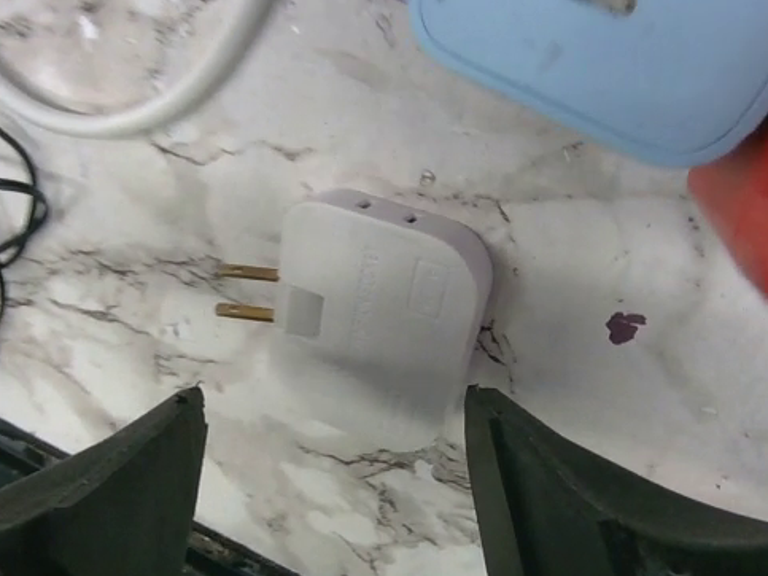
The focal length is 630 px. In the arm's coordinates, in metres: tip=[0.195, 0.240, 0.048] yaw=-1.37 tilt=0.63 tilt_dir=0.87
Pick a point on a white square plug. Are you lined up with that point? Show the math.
White square plug: pixel (374, 311)
Going straight down, the gripper lands at: (374, 367)
Gap right in the picture: about 0.000 m
Gap up in the picture: about 0.016 m
Picture right, in the arm's axes = (cos(yaw), sin(yaw)) = (cos(-1.37), sin(-1.37)) = (0.199, -0.980)
Picture up, in the arm's axes = (-sin(yaw), cos(yaw)) = (0.980, 0.199)
Move = gap right * picture right + gap up * picture up = 0.000 * (0.199, -0.980) + 0.016 * (0.980, 0.199) = (0.016, 0.003) m
Target = tip + move = (0.195, 0.240) + (0.016, 0.003) = (0.211, 0.243) m
Distance to move = sqrt(0.016^2 + 0.003^2) = 0.016 m
Lined up (within 0.02 m)? 0.016 < 0.02, so yes
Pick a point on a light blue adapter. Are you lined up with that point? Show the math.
Light blue adapter: pixel (628, 32)
Going straight down, the gripper lands at: (374, 367)
Gap right in the picture: about 0.056 m
Gap up in the picture: about 0.078 m
Picture right, in the arm's axes = (cos(yaw), sin(yaw)) = (cos(-1.37), sin(-1.37)) = (0.199, -0.980)
Picture up, in the arm's axes = (-sin(yaw), cos(yaw)) = (0.980, 0.199)
Move = gap right * picture right + gap up * picture up = 0.056 * (0.199, -0.980) + 0.078 * (0.980, 0.199) = (0.088, -0.039) m
Target = tip + move = (0.195, 0.240) + (0.088, -0.039) = (0.283, 0.201) m
Distance to move = sqrt(0.088^2 + (-0.039)^2) = 0.096 m
Lined up (within 0.02 m)? 0.096 >= 0.02, so no
